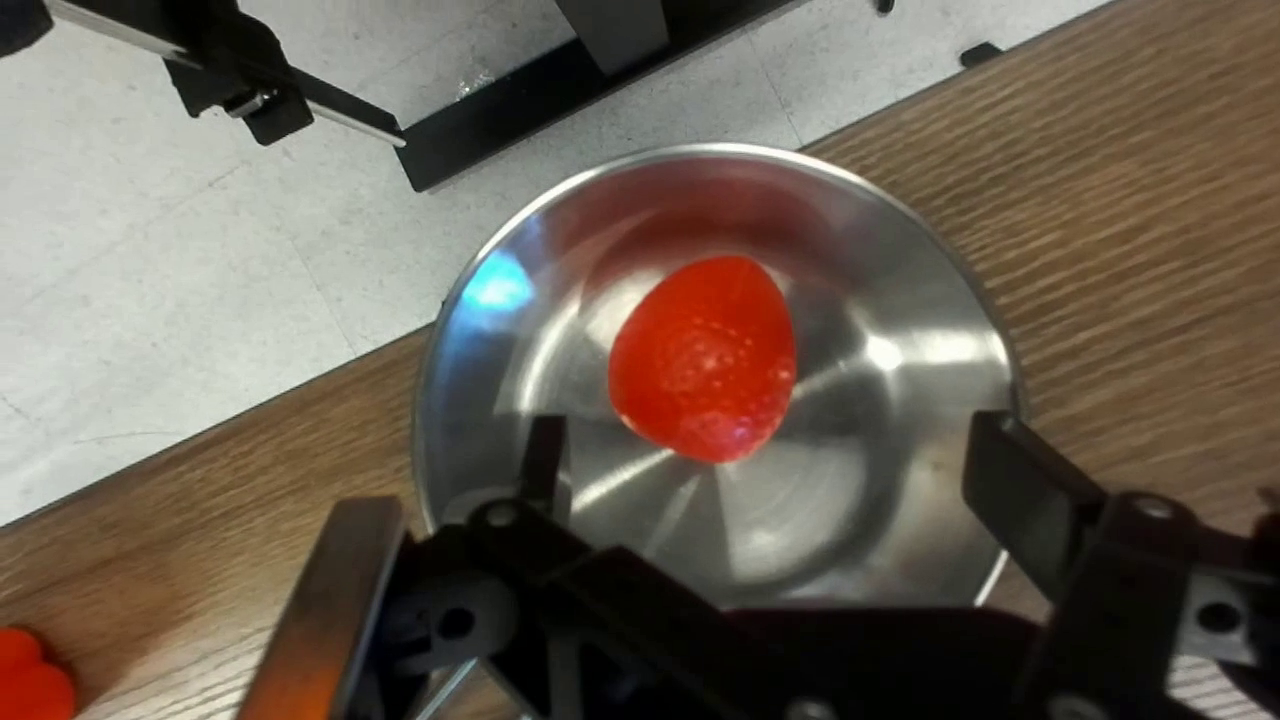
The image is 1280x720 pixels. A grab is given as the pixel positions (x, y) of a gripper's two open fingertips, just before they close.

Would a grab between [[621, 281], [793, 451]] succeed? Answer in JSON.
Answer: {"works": true}

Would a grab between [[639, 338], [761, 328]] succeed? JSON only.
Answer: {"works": false, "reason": "too_narrow"}

